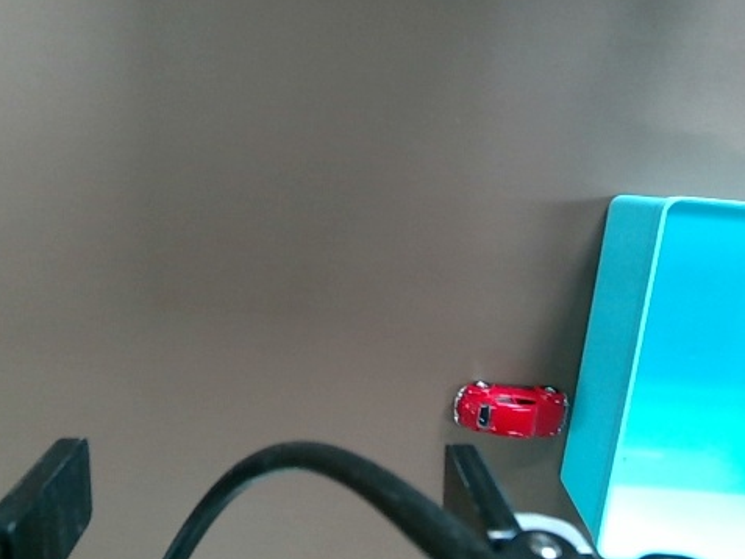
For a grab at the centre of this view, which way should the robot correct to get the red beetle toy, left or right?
right

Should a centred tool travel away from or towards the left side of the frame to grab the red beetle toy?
away from

